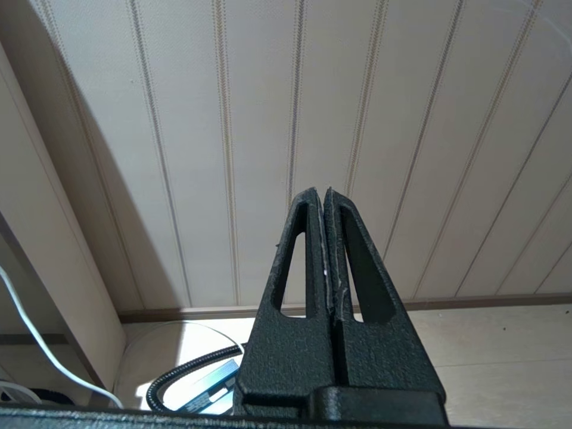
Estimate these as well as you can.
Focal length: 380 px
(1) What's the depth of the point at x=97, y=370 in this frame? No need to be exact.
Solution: 89 centimetres
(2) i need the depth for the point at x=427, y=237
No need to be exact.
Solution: 100 centimetres
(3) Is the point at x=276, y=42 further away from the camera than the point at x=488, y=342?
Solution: No
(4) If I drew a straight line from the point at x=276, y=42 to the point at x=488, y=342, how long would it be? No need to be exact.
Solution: 102 centimetres
